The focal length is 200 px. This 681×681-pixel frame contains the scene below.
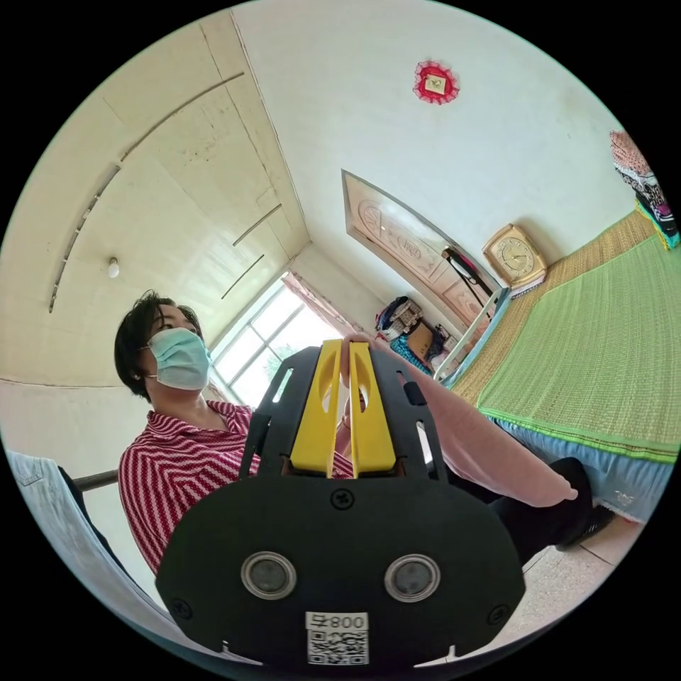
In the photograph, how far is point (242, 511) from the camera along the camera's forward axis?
3.9cm

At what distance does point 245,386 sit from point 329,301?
2.341 m

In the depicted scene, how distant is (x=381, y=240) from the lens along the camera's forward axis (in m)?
2.132

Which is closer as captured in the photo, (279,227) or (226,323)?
(279,227)

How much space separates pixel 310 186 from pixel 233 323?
2.777m

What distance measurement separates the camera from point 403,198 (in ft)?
4.307

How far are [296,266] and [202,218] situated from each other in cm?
201.8

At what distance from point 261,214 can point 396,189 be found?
1.856 m

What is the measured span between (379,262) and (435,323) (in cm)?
111.6

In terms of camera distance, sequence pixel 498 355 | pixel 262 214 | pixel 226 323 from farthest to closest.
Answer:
pixel 226 323
pixel 262 214
pixel 498 355

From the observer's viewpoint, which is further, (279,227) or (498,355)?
(279,227)

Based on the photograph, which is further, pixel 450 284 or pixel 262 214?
pixel 262 214

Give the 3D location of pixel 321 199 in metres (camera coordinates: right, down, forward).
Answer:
(-0.272, -1.851, 2.116)

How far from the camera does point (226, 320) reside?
3.414 m

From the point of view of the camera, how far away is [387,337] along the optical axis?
2932 millimetres

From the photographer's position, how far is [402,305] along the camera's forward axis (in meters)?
2.477

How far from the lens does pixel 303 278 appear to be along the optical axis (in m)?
3.454

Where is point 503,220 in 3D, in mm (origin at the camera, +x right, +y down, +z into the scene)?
(967, -752, 813)

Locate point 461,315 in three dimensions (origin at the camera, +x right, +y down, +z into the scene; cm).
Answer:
(140.9, -36.5, 210.6)

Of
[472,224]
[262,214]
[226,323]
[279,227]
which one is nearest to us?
[472,224]

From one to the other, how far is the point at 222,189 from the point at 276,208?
93.6 cm

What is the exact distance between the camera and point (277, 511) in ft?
0.132

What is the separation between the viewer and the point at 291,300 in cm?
372.7
